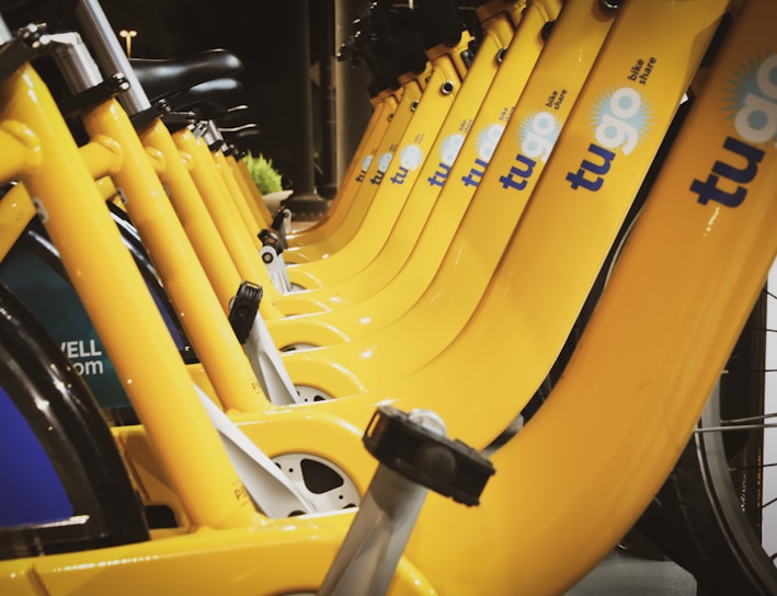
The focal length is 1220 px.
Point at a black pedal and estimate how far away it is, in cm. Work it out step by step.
Position in the image: (426, 456)
Endpoints: (368, 424), (484, 486)
Size in the image = sqrt((484 - 368)^2 + (486 - 424)^2) = 132 px
True size ≈ 9.5 cm
Distance = focal length * true size / size in the image = 1220 * 9.5 / 132 = 87.8 cm
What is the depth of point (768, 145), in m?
1.067
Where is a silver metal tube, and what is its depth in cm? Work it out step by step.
Position in the image: (76, 61)
Endpoints: (59, 33), (90, 88)
Size in the image = sqrt((90 - 59)^2 + (88 - 33)^2) = 63 px
True size ≈ 6.5 cm
Distance = focal length * true size / size in the image = 1220 * 6.5 / 63 = 125.9 cm
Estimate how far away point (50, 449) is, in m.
1.049
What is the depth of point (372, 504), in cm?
91.5
